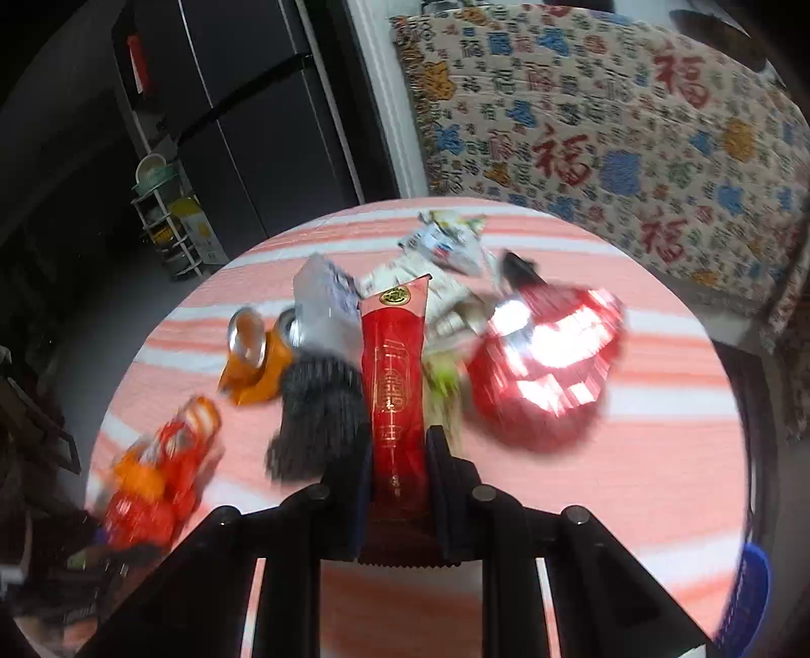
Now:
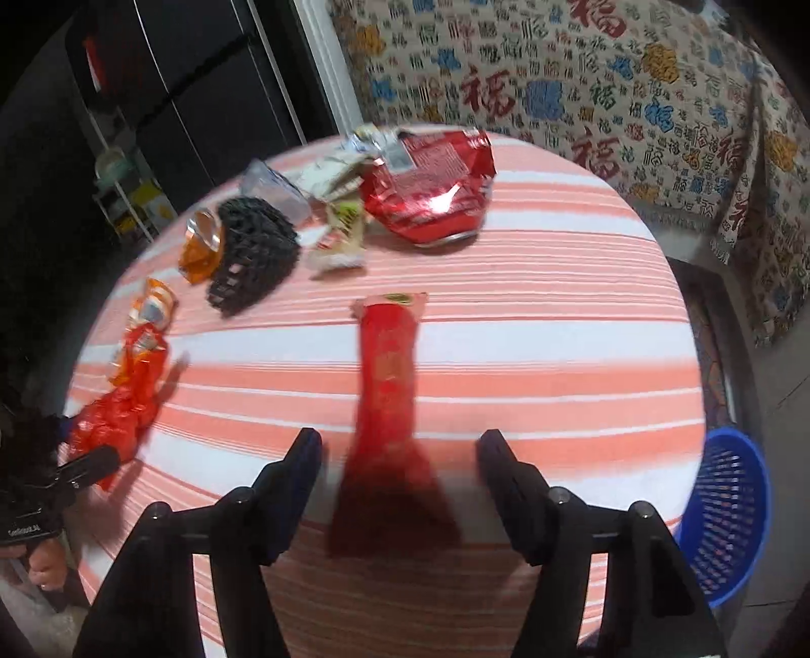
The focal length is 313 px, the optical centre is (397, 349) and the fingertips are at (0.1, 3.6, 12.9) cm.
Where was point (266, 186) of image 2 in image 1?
[334, 315]
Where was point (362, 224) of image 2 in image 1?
[459, 401]
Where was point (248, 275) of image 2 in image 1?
[311, 463]
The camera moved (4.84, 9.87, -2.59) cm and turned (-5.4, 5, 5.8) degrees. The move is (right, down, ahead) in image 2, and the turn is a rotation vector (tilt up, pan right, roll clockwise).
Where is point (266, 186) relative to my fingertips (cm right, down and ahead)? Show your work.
In image 1: (334, 315)
Lens distortion: too large to triangulate
Estimated depth ≈ 21.0 cm
Right of the camera ≈ -10.5 cm
Down from the camera ≈ -13.1 cm
From the fingertips = (right, down, depth) - fingertips = (-10.5, -13.1, 21.0) - (0.1, 3.6, 12.9) = (-10.6, -16.7, 8.1) cm
Is that point where the fingertips would close? no
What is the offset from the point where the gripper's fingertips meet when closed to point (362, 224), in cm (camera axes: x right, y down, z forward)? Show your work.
In image 1: (459, 401)
Lens distortion: small
With the camera's turn undone = (459, 401) rotated by (5.4, -5, -5.8) degrees = (434, 366)
Parallax in y = 366 - 224 = 142 px
Pixels from centre = 366 - 349 = 17 px
Depth = (focal length · move down - pixels from centre · move ahead) / parallax = (313 · 9.87 - 17 · (-2.59)) / 142 = (3089.31 - (-44.03)) / 142 = 3133.34 / 142 = 22.1 cm
Right of the camera ≈ -2.6 cm
Down from the camera ≈ -9.3 cm
From the fingertips = (right, down, depth) - fingertips = (-2.6, -9.3, 22.1) - (0.1, 3.6, 12.9) = (-2.7, -12.9, 9.2) cm
Is that point where the fingertips would close? no
